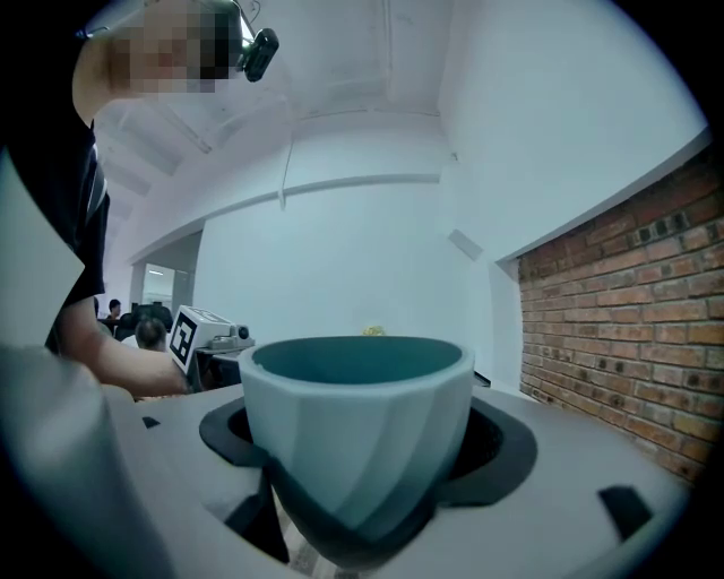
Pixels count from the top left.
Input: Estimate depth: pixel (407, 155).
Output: 112.7 cm
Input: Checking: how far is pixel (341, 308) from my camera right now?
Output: 109.2 cm
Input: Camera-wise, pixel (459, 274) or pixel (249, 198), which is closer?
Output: pixel (459, 274)
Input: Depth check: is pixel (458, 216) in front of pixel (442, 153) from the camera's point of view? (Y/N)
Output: Y
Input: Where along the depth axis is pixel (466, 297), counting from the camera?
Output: 101.2 cm
